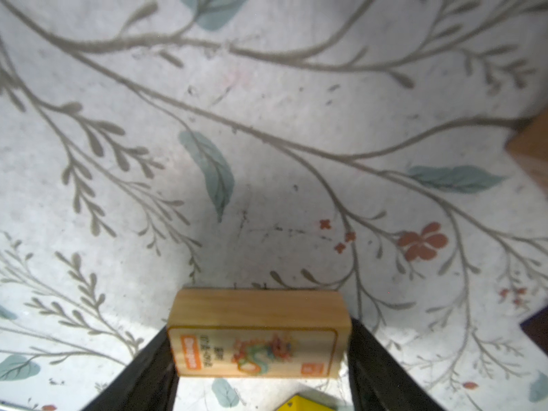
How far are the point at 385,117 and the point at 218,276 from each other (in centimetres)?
7.1

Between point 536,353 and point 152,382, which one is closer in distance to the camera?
point 152,382

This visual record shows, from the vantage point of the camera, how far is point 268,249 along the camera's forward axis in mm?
79

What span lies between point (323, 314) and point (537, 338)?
8.7cm

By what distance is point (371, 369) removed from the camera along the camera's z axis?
0.08 m

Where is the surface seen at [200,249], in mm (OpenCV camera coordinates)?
(-25, 14, 78)

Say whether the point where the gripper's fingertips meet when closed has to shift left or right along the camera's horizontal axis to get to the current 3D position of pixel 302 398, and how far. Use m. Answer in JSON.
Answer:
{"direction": "right", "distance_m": 0.019}

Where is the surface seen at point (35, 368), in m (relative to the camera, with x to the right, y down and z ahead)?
(-0.112, 0.072, 0.105)

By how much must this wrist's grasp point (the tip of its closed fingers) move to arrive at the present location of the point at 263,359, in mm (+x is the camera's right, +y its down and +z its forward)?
(1, 2, -13)

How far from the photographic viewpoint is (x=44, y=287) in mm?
84

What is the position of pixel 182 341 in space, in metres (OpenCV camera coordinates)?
(-0.030, 0.042, 0.076)

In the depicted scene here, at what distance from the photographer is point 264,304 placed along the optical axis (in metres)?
0.08

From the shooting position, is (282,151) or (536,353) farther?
(536,353)

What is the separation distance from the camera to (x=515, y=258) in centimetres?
8.3

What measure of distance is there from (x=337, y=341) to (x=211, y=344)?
0.139 feet

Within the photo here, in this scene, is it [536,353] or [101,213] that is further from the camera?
[536,353]

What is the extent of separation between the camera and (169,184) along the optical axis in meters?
0.07

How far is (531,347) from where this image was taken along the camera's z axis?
0.345 feet

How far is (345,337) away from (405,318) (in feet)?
0.11

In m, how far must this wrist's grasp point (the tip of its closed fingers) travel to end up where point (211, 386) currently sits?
0.05

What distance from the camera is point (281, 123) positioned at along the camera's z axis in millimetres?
61

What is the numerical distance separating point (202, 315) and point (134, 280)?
0.03m

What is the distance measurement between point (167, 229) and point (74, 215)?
29mm

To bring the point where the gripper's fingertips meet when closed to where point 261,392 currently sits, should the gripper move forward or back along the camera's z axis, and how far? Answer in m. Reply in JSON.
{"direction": "forward", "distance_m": 0.022}

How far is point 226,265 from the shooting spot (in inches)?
3.20
